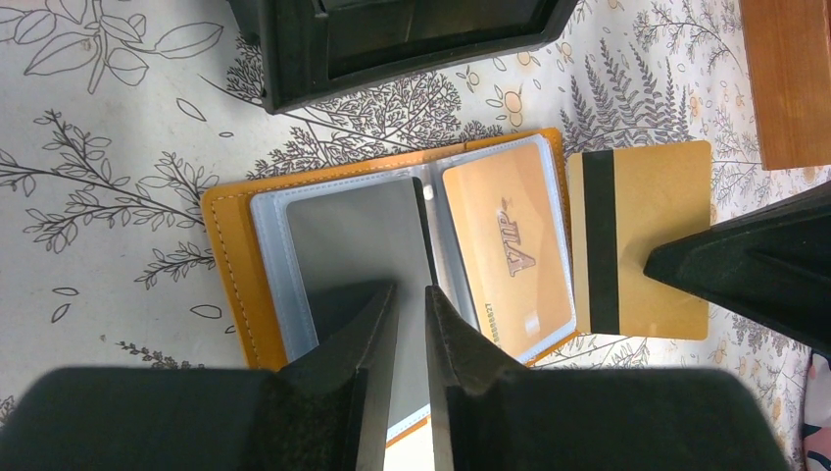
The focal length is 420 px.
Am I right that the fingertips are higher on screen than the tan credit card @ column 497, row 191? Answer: No.
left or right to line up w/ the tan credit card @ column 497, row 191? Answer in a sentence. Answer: Compared with the jaws, the tan credit card @ column 497, row 191 is off to the right.
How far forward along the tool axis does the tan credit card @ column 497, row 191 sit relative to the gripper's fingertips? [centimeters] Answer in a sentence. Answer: To be level with the tan credit card @ column 497, row 191, the gripper must still advance 4.5 centimetres.
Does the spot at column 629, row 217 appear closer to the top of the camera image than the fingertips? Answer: Yes.
